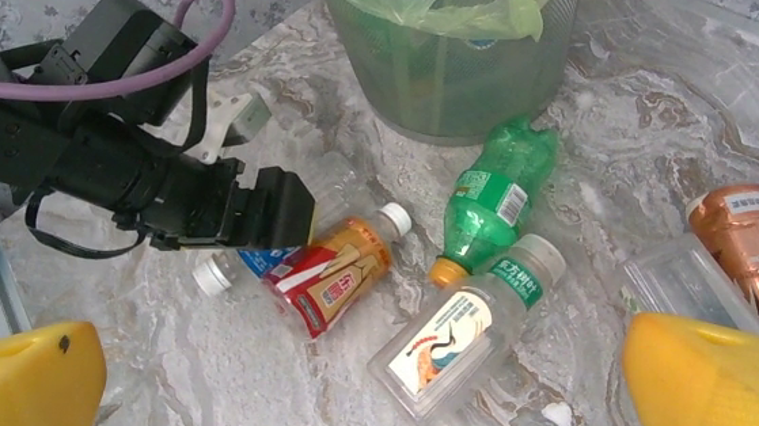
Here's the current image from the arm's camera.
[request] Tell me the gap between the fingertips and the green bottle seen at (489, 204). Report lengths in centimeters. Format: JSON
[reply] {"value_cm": 33.0}
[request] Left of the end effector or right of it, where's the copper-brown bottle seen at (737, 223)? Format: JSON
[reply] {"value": "right"}
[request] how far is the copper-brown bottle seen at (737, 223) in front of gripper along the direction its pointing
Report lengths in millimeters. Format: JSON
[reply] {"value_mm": 229}
